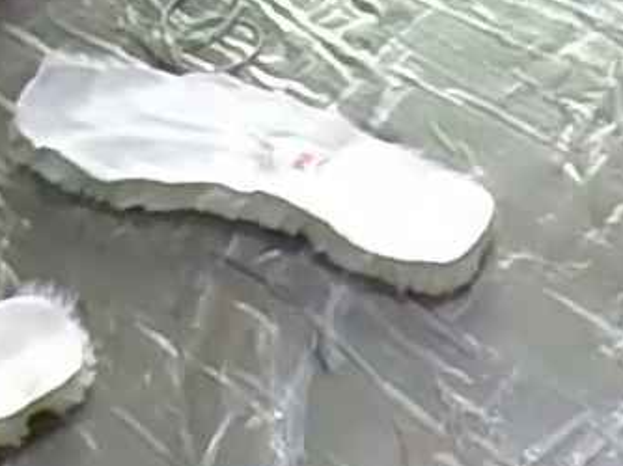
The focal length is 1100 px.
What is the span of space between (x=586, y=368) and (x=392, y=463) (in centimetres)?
9.1

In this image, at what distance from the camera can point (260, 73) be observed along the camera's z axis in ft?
1.99

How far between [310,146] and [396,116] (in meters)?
0.06

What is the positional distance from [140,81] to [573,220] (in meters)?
0.23

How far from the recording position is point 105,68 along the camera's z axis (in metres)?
0.59

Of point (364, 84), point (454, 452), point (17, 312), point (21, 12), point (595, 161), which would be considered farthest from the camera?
point (21, 12)

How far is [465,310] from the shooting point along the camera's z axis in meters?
0.48

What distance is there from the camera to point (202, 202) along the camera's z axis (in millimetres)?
515

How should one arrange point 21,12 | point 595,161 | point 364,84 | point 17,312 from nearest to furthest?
point 17,312 < point 595,161 < point 364,84 < point 21,12

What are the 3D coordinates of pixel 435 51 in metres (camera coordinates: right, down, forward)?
(0.067, -0.098, 0.607)

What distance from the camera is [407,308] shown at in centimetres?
48.2

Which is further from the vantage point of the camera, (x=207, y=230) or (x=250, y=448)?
(x=207, y=230)

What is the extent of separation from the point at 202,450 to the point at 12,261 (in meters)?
0.15

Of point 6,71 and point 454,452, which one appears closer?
point 454,452

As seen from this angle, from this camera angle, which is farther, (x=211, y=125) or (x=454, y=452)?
(x=211, y=125)

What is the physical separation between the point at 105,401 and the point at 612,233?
0.24m

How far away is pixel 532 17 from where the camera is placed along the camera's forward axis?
0.62m

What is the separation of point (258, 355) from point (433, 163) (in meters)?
0.13

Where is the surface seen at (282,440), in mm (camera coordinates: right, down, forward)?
(-11, 83, 434)

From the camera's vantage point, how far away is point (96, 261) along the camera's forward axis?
517 millimetres

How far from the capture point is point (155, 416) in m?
0.45

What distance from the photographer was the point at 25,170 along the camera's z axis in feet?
1.83

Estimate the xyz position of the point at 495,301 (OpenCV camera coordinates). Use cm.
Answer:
(8.0, 3.0, 48.0)
